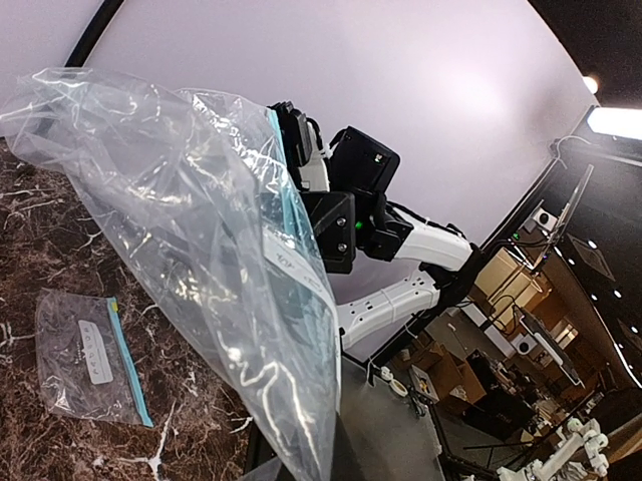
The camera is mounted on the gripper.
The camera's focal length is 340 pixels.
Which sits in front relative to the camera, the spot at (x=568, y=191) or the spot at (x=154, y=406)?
spot at (x=154, y=406)
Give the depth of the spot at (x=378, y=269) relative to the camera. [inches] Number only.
29.7
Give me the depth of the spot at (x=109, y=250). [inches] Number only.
20.9
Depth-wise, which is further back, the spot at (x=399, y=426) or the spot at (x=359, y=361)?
spot at (x=359, y=361)
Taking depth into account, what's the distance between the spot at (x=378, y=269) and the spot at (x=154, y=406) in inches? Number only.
21.2
